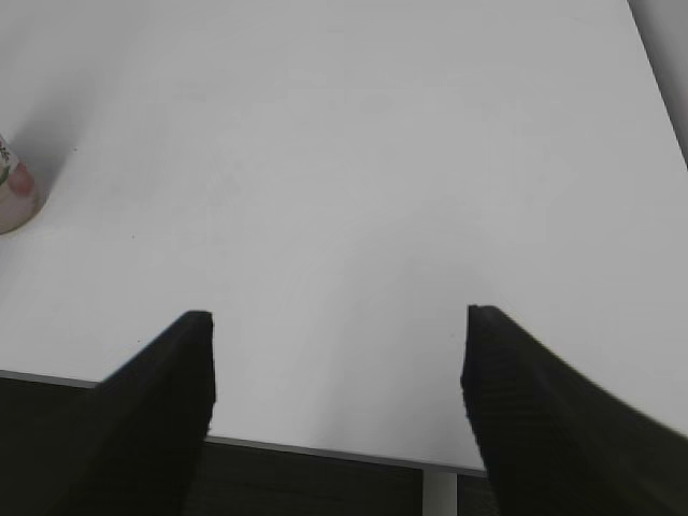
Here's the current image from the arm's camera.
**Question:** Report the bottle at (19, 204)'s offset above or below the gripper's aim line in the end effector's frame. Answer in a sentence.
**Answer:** You'd move 2.6in down.

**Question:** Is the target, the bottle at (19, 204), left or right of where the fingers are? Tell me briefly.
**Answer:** Left for the bottle at (19, 204).

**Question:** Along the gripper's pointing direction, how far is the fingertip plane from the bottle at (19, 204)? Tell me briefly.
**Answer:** 10.8in along the approach axis.

